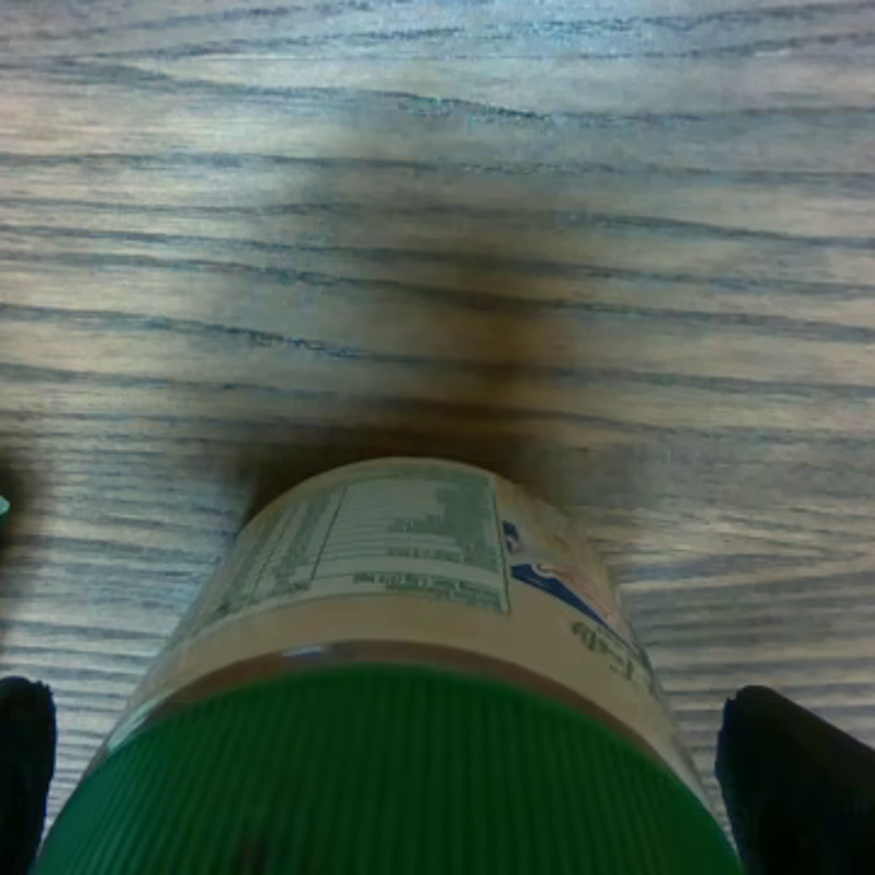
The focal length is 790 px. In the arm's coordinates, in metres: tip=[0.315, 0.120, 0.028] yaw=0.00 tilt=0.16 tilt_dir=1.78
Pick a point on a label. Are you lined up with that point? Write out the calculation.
Label: at (407, 550)
Going straight down, the gripper lands at: (399, 588)
Gap right in the image: about 0.001 m
Gap up in the image: about 0.022 m
Image right, in the arm's axes = (cos(yaw), sin(yaw)) = (cos(0.00), sin(0.00)) = (1.000, 0.000)
Image up, in the arm's axes = (-sin(yaw), cos(yaw)) = (0.000, 1.000)
Move = gap right * image right + gap up * image up = 0.001 * (1.000, 0.000) + 0.022 * (0.000, 1.000) = (0.001, 0.022) m
Goal = tip + move = (0.315, 0.120) + (0.001, 0.022) = (0.316, 0.142) m
Length of the move = sqrt(0.001^2 + 0.022^2) = 0.022 m
Lined up (within 0.02 m)? 0.022 >= 0.02, so no
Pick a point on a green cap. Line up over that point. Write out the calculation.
Green cap: at (407, 769)
Going straight down, the gripper lands at: (399, 588)
Gap right in the image: about 0.002 m
Gap up in the image: about 0.017 m (as if seen from straight overhead; perspective puts the point's pixel below the landing spot)
Image right, in the arm's axes = (cos(yaw), sin(yaw)) = (cos(0.00), sin(0.00)) = (1.000, 0.000)
Image up, in the arm's axes = (-sin(yaw), cos(yaw)) = (0.000, 1.000)
Move = gap right * image right + gap up * image up = 0.002 * (1.000, 0.000) + 0.017 * (0.000, 1.000) = (0.002, 0.017) m
Goal = tip + move = (0.315, 0.120) + (0.002, 0.017) = (0.317, 0.137) m
Length of the move = sqrt(0.002^2 + 0.017^2) = 0.017 m
Lined up before the move (within 0.02 m)? 0.017 < 0.02, so yes
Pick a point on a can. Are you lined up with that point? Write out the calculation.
Can: at (394, 715)
Going straight down, the gripper lands at: (399, 588)
Gap right in the image: about 0.001 m
Gap up in the image: about 0.018 m (as if seen from straight overhead; perspective puts the point's pixel below the landing spot)
Image right, in the arm's axes = (cos(yaw), sin(yaw)) = (cos(0.00), sin(0.00)) = (1.000, 0.000)
Image up, in the arm's axes = (-sin(yaw), cos(yaw)) = (0.000, 1.000)
Move = gap right * image right + gap up * image up = 0.001 * (1.000, 0.000) + 0.018 * (0.000, 1.000) = (0.001, 0.018) m
Goal = tip + move = (0.315, 0.120) + (0.001, 0.018) = (0.316, 0.138) m
Length of the move = sqrt(0.001^2 + 0.018^2) = 0.018 m
Lined up (within 0.02 m)? 0.018 < 0.02, so yes
